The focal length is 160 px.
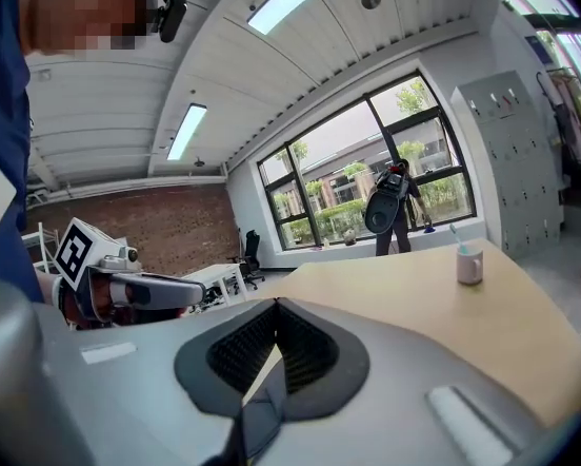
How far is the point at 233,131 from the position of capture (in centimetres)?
227.7

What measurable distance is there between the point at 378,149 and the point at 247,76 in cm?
201.3

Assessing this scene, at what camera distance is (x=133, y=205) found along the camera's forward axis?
2.107m

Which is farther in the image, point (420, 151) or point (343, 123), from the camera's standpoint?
point (343, 123)

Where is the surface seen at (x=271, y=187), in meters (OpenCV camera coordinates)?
(-0.409, -0.970, 3.235)

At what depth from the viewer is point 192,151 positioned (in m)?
2.354

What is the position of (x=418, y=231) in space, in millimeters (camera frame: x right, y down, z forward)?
(1729, 6, 1841)

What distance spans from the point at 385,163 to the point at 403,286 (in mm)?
2208

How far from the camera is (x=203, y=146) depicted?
2359 mm

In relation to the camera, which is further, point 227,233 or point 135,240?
point 227,233

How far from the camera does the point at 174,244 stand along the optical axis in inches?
104.72

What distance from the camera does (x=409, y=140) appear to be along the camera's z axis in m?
1.701

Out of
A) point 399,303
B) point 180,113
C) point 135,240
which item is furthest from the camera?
point 135,240

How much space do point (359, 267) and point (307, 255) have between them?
6.976 ft

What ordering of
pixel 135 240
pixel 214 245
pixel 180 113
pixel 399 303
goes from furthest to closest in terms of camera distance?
1. pixel 214 245
2. pixel 135 240
3. pixel 180 113
4. pixel 399 303

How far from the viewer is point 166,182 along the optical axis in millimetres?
2451

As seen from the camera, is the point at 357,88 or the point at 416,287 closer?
the point at 416,287

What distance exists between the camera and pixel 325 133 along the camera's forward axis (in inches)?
92.92

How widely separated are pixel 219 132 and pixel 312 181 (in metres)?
1.834

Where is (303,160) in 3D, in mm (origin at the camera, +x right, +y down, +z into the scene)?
(255, -1327, 2743)

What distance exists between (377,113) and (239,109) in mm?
1999

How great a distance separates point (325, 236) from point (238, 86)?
2.701m

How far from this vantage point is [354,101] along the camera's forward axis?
6.194ft
